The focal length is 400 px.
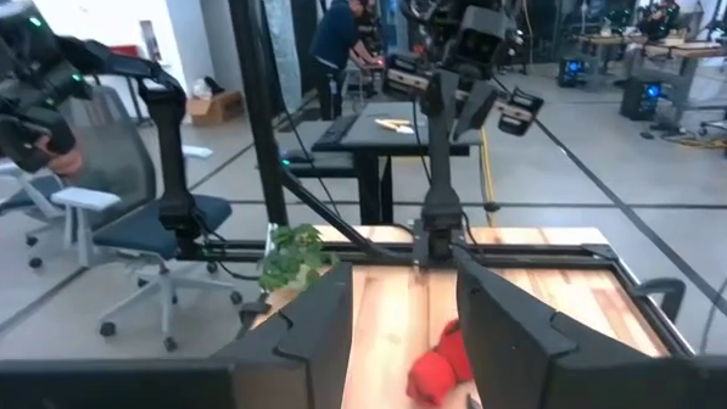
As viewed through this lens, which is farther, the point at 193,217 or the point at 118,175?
the point at 118,175

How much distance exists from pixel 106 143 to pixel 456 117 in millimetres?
1983

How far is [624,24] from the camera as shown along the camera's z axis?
5.595 metres

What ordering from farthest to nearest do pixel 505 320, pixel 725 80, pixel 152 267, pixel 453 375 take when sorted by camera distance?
pixel 725 80 → pixel 152 267 → pixel 453 375 → pixel 505 320

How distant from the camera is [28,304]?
2163 millimetres

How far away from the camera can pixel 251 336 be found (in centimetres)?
6.3

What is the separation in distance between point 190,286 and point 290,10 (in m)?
4.304

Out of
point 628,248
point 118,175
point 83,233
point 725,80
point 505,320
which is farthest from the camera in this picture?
point 725,80

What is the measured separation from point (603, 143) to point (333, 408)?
16.412 feet

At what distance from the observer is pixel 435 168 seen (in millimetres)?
823

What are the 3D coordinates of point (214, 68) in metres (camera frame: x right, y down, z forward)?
(-2.230, -2.041, 5.972)

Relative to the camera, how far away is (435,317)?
739mm

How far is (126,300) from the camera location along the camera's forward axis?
2.023 m

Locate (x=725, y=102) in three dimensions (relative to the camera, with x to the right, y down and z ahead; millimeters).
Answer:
(4115, -1156, 4380)

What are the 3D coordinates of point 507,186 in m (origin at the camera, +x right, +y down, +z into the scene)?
(1.254, -0.153, 3.408)

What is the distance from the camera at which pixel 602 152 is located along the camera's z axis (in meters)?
3.996

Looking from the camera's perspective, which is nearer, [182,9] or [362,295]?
[362,295]

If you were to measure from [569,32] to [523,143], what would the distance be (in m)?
2.940

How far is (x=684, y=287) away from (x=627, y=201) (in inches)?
107.09

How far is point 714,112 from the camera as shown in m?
4.488

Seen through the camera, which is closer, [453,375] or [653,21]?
[453,375]

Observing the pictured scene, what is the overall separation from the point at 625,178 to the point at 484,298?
4042mm

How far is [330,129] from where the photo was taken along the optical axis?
63.65 inches
